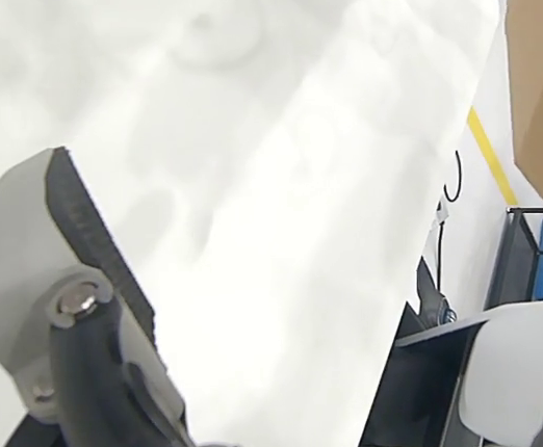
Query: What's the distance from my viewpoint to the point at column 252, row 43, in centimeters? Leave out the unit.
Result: 30.9
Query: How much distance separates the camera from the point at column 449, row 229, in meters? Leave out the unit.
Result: 1.800
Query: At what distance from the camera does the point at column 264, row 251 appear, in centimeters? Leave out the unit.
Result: 32.5
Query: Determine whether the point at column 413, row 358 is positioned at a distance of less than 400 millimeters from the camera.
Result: No
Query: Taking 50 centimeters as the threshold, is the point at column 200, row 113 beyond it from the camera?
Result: No
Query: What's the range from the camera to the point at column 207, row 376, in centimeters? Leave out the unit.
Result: 29.5
